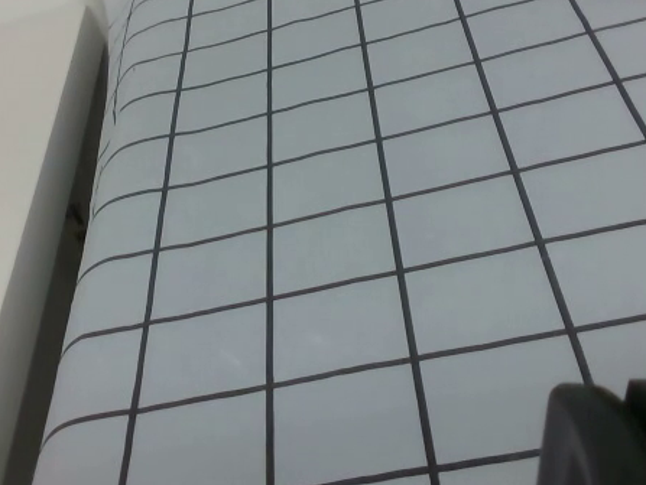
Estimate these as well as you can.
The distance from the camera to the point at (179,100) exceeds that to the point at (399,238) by 12.5cm.
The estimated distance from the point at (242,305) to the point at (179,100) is 17.0cm.
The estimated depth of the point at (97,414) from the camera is 31.4cm.
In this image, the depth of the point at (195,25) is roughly 52.5cm.
